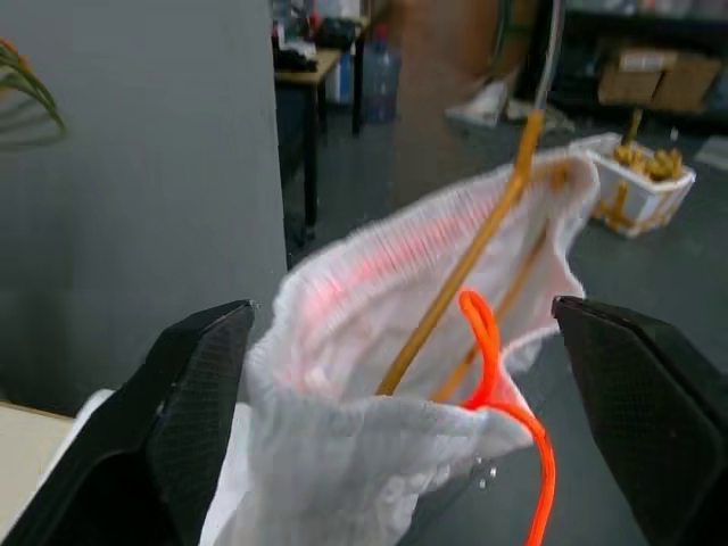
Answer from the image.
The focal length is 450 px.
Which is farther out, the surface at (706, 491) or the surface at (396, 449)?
the surface at (396, 449)

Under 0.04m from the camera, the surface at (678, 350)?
nope

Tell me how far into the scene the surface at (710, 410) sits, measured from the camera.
approx. 0.062m

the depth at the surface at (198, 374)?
approx. 0.073m

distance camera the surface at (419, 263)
approx. 0.196m

